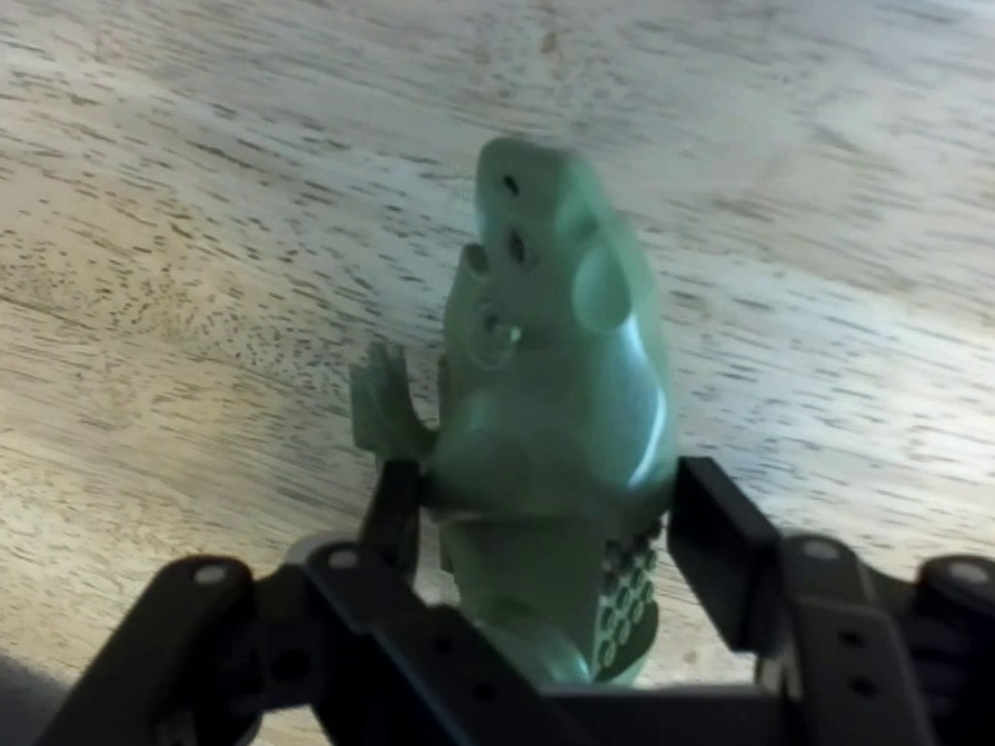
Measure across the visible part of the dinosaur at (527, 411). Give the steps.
Physical span ~ 6.5 cm
Edge pixels: (352, 416), (673, 408)
Span in the image = sqrt((673 - 352)**2 + (416 - 408)**2) = 321 px
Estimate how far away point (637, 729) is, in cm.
9.0
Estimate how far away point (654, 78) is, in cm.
16.4
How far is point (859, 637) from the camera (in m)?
0.10
